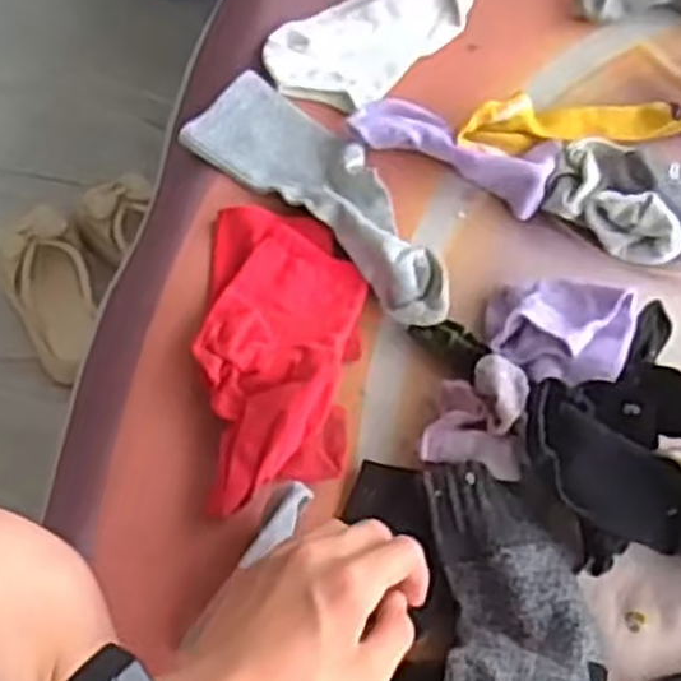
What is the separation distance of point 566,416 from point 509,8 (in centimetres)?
38.1

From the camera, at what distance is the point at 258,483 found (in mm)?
540

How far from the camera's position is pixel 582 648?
19.47 inches

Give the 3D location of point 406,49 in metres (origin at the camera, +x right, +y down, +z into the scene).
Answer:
(0.048, -0.212, 0.740)

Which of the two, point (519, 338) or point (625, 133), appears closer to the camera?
point (519, 338)

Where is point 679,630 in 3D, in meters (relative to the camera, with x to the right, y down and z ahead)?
(0.179, 0.154, 0.538)

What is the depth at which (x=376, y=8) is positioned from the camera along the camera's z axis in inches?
29.58

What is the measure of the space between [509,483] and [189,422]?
0.612ft

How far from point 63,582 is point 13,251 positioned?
0.785m

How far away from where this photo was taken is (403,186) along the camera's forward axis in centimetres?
68.7

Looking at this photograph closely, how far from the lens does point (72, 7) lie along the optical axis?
143.6 cm

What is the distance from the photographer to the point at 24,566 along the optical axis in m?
0.414

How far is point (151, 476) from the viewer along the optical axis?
0.572 metres

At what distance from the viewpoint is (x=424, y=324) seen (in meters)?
0.611

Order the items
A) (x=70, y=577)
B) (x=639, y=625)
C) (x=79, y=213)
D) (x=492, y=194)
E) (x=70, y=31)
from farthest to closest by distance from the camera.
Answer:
(x=70, y=31) > (x=79, y=213) > (x=492, y=194) > (x=639, y=625) > (x=70, y=577)

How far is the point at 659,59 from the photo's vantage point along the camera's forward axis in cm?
75.3

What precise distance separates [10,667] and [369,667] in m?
0.143

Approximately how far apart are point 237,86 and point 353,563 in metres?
0.402

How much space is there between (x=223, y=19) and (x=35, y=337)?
0.496 metres

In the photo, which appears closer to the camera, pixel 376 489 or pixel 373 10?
pixel 376 489

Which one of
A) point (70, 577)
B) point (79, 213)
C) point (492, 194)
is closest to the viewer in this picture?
point (70, 577)

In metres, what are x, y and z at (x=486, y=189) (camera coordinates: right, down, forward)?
(0.097, -0.101, 0.679)

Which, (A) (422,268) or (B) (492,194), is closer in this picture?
(A) (422,268)
